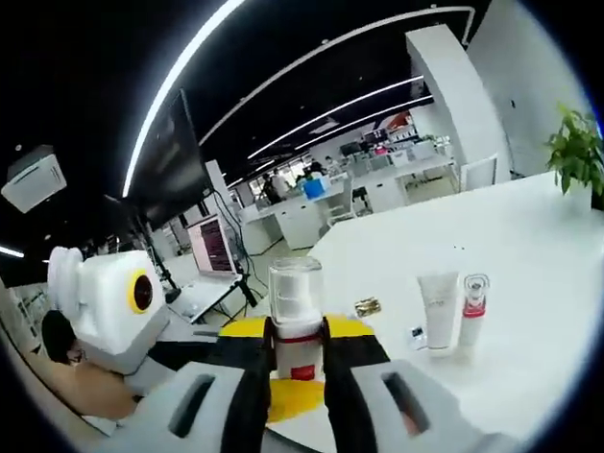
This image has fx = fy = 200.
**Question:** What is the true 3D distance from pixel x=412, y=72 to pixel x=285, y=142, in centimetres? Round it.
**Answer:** around 380 centimetres

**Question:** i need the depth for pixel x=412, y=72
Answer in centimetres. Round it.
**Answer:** around 304 centimetres

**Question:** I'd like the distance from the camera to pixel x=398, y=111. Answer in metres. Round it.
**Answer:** around 4.32 metres

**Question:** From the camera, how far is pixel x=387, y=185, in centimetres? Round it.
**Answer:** around 228 centimetres

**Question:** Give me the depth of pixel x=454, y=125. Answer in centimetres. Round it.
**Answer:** around 174 centimetres

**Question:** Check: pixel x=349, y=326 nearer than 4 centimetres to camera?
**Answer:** no

